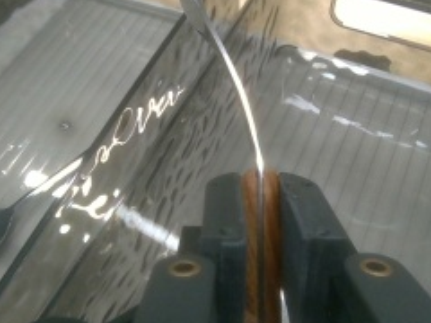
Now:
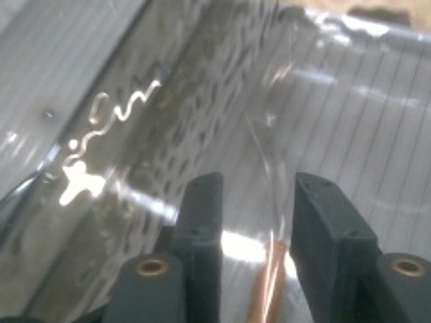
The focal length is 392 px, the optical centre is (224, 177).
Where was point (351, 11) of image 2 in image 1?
[337, 54]
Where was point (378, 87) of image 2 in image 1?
[358, 120]
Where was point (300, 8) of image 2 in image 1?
[294, 46]
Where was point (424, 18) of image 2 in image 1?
[400, 65]
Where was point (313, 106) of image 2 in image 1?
[302, 133]
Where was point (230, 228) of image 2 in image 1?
hidden
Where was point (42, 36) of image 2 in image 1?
[61, 54]
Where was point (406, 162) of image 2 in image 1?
[379, 186]
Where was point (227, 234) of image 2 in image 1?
hidden
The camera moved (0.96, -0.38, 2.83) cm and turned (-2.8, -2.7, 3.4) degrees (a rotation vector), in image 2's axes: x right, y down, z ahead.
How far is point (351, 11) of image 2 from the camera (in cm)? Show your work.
Match in image 1: (337, 54)
Lens distortion: small
With the camera's turn undone = (337, 54) rotated by (2.8, 2.7, -3.4) degrees = (351, 23)
Parallax in y = 23 − 11 = 12 px
Pixels from centre = 23 − 177 = -154 px
Depth = (focal length × move down − pixels from centre × move ahead) ÷ parallax = (392 × (-0.38) − (-154) × 2.83) ÷ 12 = (-148.96 − (-435.82)) ÷ 12 = 286.86 ÷ 12 = 23.9 cm
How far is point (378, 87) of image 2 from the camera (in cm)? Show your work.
Match in image 1: (358, 120)
Lens distortion: small
With the camera's turn undone = (358, 120) rotated by (2.8, 2.7, -3.4) degrees = (376, 90)
Parallax in y = 90 − 87 = 3 px, too small to triangulate
Depth by eye ≈ 22.1 cm
